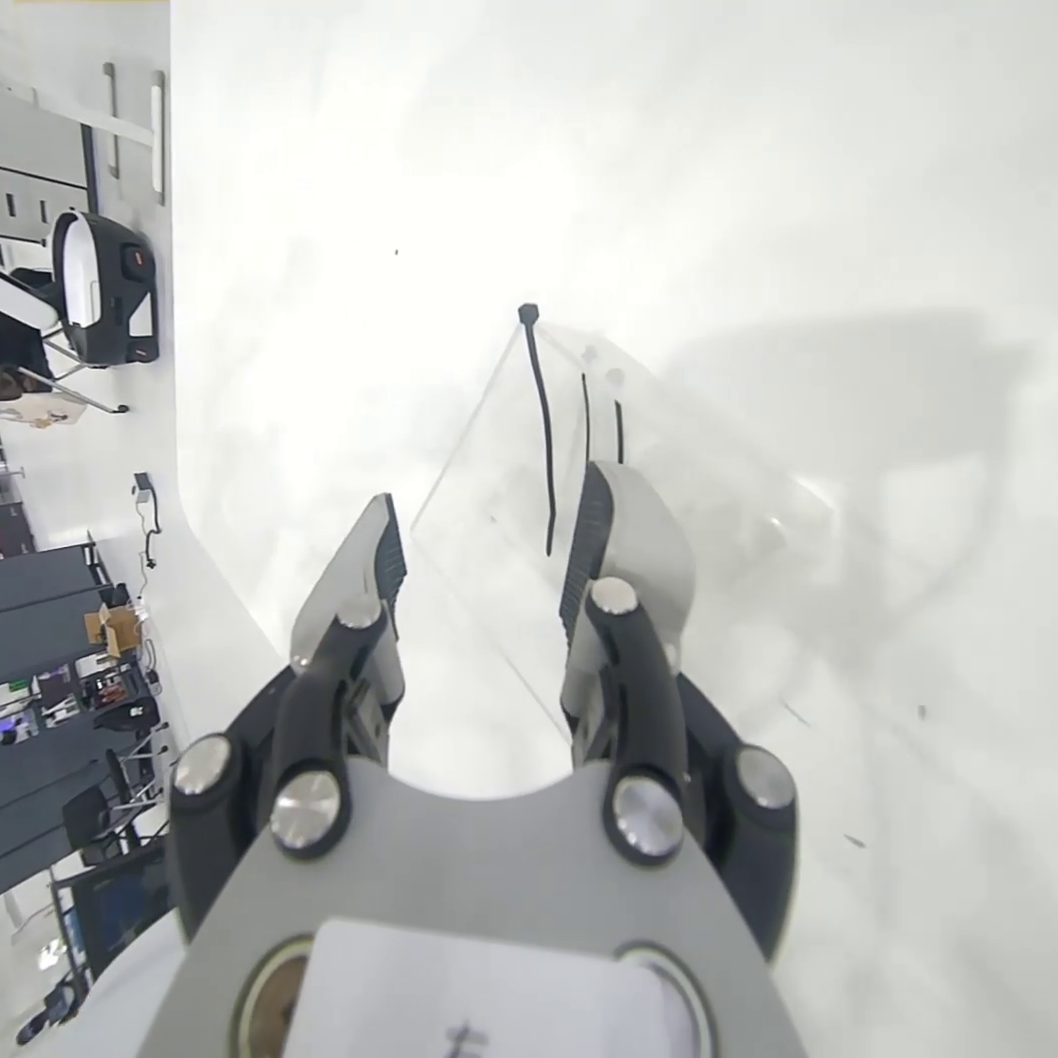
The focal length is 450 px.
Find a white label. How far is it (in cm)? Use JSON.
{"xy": [382, 990], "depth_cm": 4.3}
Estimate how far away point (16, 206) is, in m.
2.372
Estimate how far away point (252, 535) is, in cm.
36.9
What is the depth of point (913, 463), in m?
0.106
